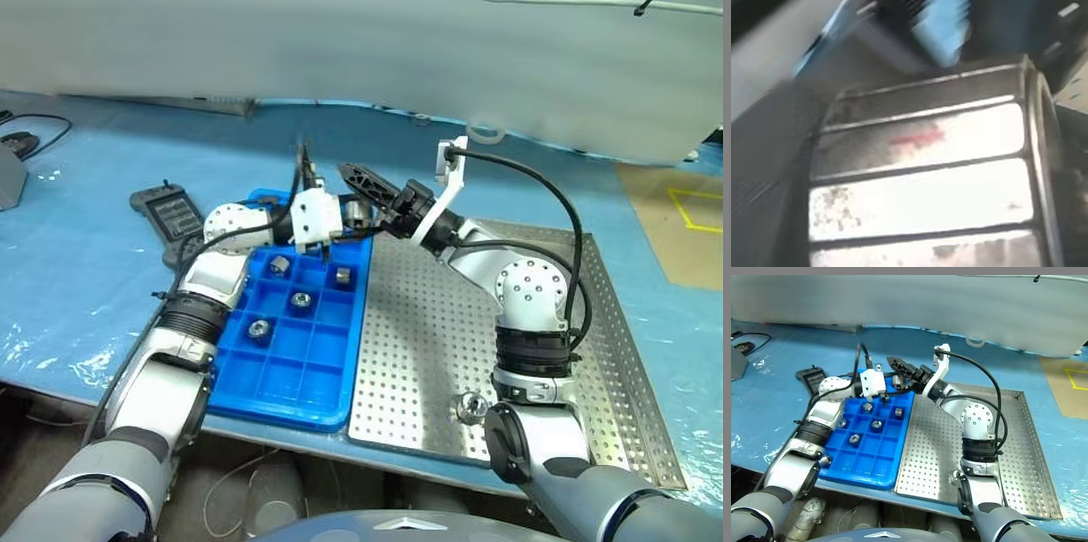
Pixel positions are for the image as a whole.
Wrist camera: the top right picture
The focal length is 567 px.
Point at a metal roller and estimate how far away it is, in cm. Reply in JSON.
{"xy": [928, 218], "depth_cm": 6.5}
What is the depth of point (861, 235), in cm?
6.7
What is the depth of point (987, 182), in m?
0.07
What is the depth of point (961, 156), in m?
0.07
